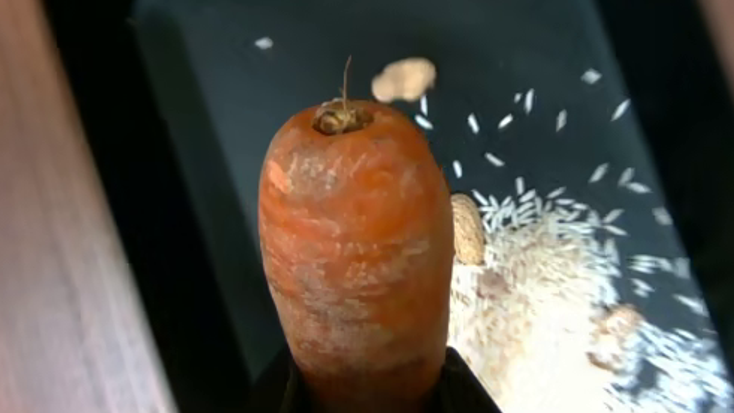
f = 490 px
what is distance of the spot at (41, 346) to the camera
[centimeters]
roughly 20.0 centimeters
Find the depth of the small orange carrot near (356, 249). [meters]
roughly 0.068 meters
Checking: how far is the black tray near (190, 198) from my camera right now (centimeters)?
roughly 19.2 centimeters
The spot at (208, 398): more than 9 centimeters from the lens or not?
yes
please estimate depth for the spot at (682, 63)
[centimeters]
roughly 17.2 centimeters
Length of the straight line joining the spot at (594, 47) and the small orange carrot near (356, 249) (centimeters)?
roughly 15.2 centimeters
